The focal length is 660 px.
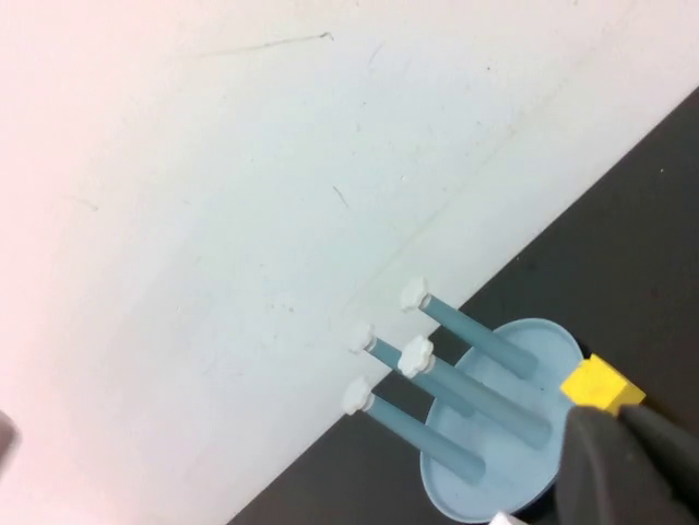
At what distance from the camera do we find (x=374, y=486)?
0.546 m

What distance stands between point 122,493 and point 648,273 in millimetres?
588

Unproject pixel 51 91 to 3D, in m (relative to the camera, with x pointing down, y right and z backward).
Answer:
(-0.131, -0.211, -0.486)

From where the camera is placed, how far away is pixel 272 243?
0.556 meters

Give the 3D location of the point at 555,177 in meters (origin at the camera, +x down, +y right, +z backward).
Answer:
(-0.072, 0.168, -0.520)

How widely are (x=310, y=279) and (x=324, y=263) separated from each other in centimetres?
2.1

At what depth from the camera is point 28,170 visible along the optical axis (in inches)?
20.54

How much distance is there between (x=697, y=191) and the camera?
43.1 cm

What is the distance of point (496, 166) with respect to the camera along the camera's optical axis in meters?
0.515

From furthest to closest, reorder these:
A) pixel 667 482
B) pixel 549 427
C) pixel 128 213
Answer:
pixel 128 213, pixel 549 427, pixel 667 482

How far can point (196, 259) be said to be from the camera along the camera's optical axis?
0.567 meters

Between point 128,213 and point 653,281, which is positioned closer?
point 653,281

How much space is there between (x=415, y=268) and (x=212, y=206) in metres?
0.179

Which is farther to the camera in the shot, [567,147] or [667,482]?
[567,147]

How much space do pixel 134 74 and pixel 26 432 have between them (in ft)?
1.344

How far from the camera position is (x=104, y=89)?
1.593 feet

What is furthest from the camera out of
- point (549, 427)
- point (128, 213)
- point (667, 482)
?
point (128, 213)

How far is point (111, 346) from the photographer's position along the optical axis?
62.1cm

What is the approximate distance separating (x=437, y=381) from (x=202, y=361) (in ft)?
0.981

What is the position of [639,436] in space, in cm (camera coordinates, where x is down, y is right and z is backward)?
(2.5, 4.4, -9.8)

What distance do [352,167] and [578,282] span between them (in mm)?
189

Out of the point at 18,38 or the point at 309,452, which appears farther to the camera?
the point at 309,452

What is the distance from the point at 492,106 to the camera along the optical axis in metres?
0.490
